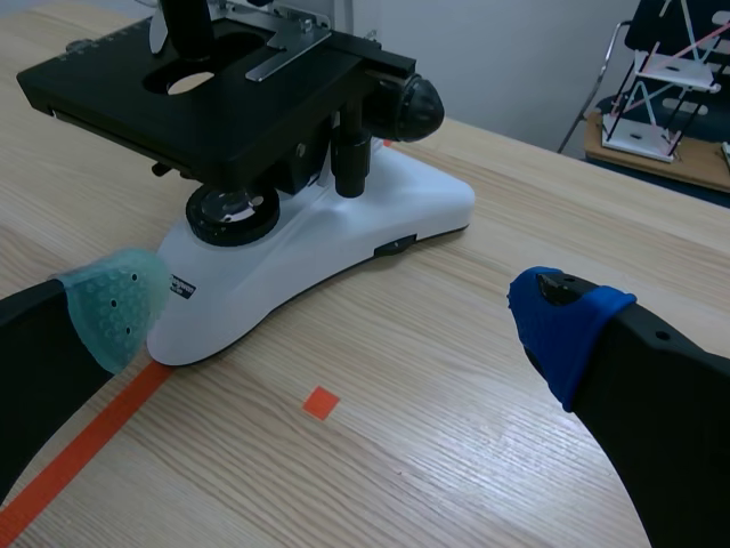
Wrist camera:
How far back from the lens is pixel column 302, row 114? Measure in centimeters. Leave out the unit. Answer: 21.9
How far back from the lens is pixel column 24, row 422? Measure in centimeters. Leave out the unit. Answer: 8.2
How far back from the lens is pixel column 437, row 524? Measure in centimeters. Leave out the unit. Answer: 27.0
